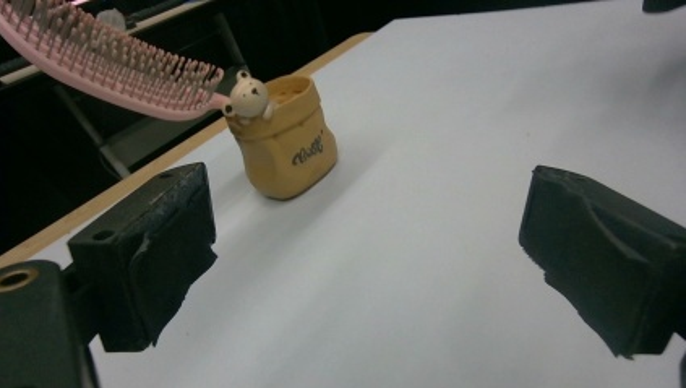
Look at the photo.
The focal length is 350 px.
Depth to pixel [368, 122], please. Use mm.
approximately 371 millimetres
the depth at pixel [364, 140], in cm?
approximately 34.6 centimetres
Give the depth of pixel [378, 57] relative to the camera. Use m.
approximately 0.519 metres
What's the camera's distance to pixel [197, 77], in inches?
approximately 9.3 inches
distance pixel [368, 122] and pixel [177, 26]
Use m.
approximately 0.988 metres
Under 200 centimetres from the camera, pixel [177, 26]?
yes
